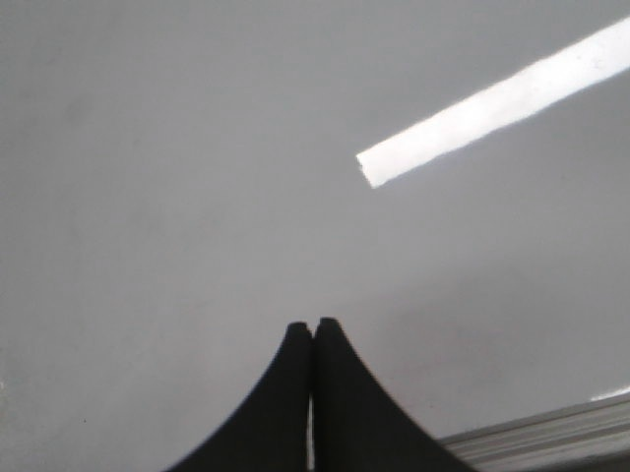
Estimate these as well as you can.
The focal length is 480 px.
### Is it the rail at [552, 433] or the spot at pixel [259, 48] that's farther from the camera?
the spot at pixel [259, 48]

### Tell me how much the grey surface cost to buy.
I can't tell its price from a photo.

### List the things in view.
Grey surface, white strip, metal rail, black gripper fingers

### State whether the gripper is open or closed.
It looks closed.

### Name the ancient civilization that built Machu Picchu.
The Inca civilization built Machu Picchu.

